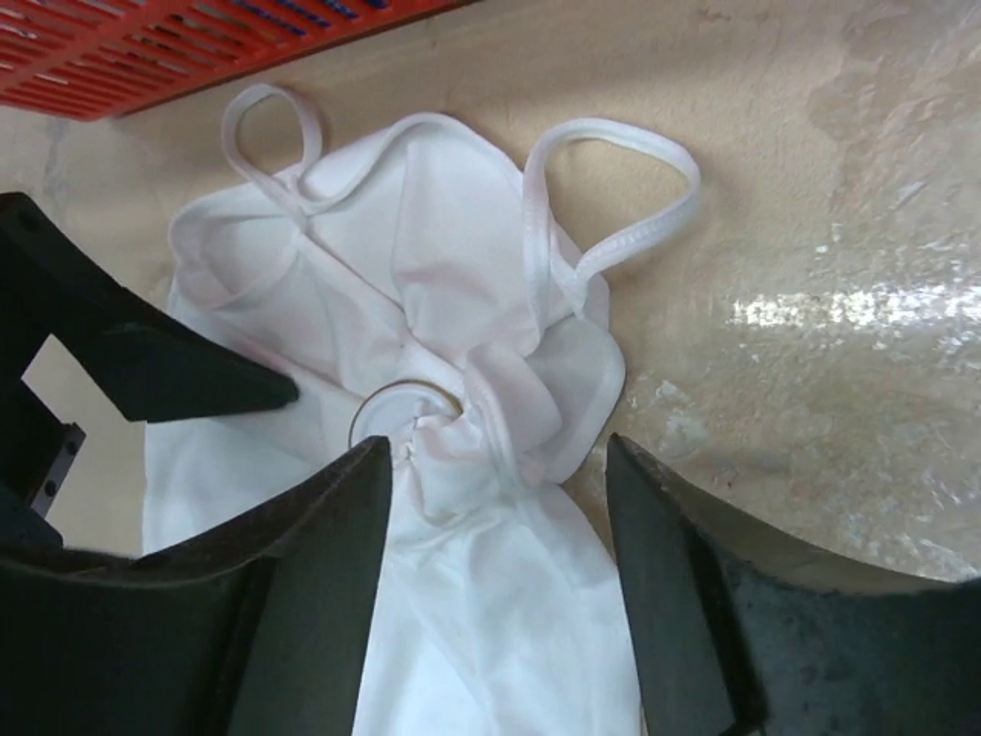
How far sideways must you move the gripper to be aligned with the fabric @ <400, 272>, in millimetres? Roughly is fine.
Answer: Left by 40 mm.
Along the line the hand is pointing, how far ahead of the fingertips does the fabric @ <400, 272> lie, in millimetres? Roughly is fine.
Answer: 108 mm.
